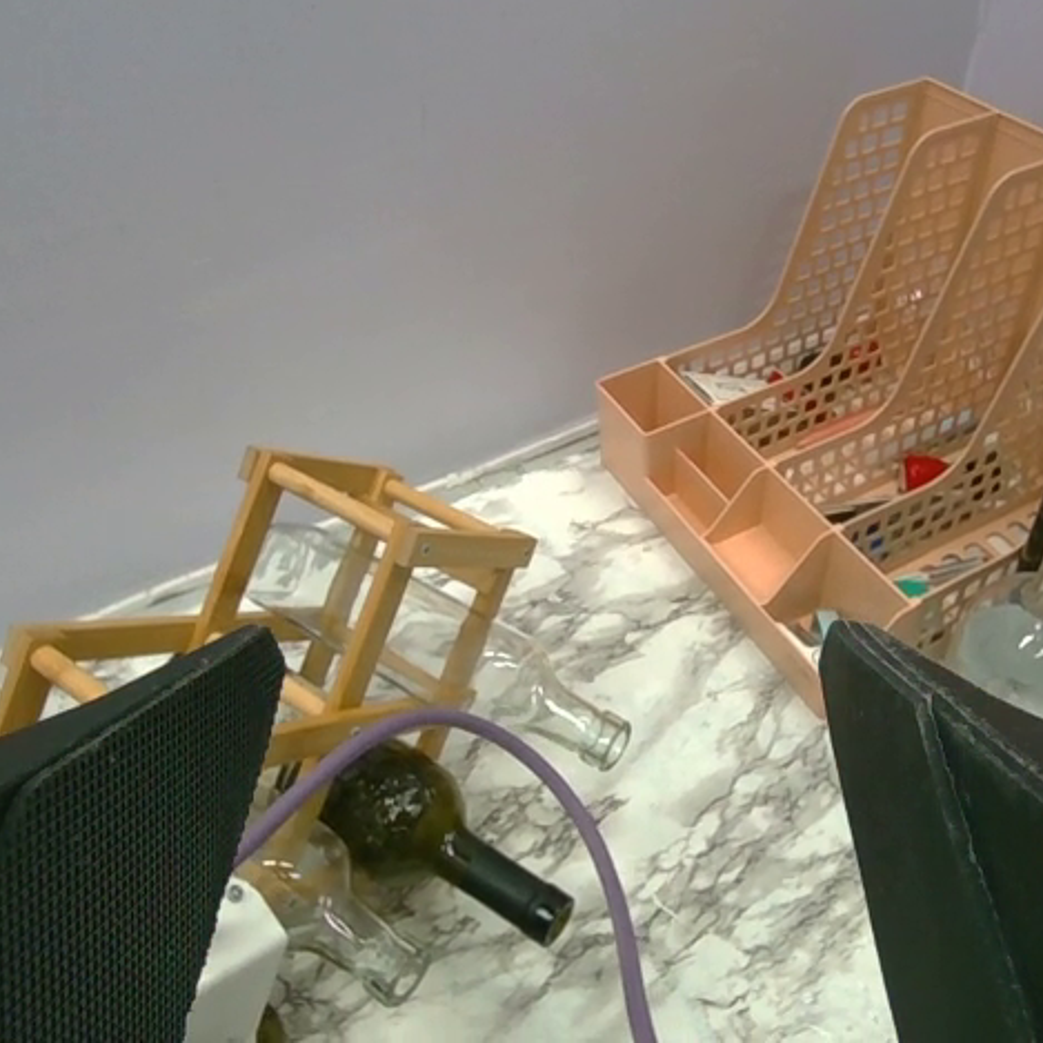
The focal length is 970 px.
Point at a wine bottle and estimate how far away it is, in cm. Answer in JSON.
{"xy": [334, 926], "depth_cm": 44.1}
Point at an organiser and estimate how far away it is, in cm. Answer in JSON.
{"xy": [997, 259], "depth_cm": 71.8}
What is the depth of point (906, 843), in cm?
11.3
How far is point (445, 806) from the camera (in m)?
0.541
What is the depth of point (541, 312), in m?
0.821
